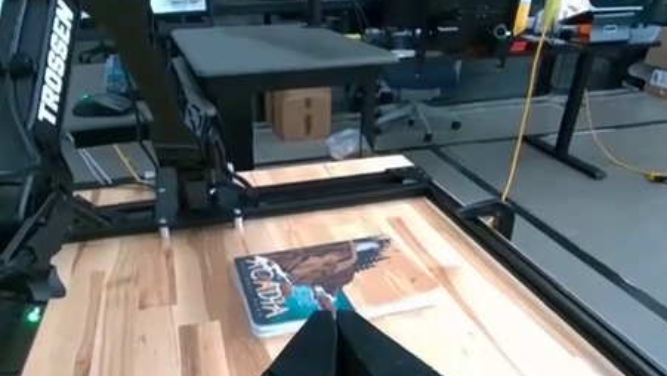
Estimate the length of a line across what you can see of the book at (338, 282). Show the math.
Real size: about 22.7 cm
Endpoints: (243, 298), (425, 269)
Size in the image = sqrt((425 - 243)^2 + (298 - 269)^2) = 184 px
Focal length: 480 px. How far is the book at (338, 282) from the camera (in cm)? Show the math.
Distance = focal length * real size / size in the image = 480 * 22.7 / 184 = 59.2 cm
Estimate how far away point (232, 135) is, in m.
1.05
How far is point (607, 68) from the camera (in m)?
4.19
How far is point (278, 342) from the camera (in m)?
0.49
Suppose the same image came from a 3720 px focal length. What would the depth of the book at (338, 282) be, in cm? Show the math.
Distance = focal length * real size / size in the image = 3720 * 22.7 / 184 = 458.9 cm
